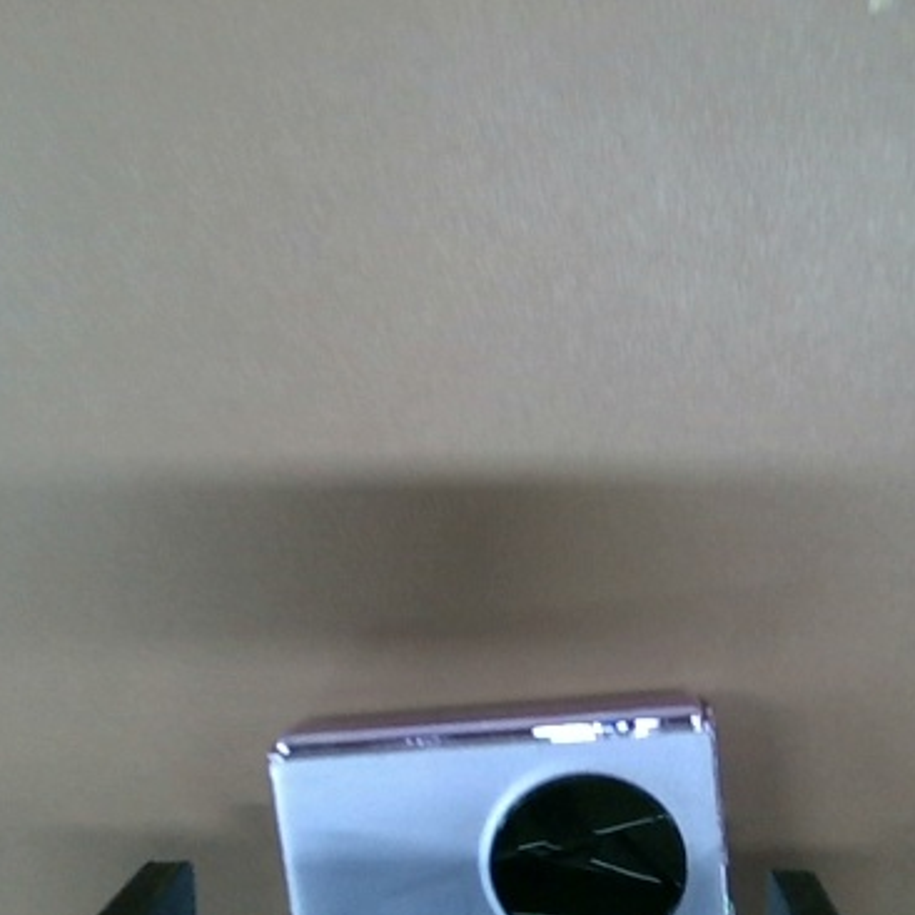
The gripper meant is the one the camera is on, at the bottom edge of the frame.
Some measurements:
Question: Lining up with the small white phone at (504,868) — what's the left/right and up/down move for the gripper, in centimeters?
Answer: The move is 0.4 centimeters right and 0.7 centimeters up.

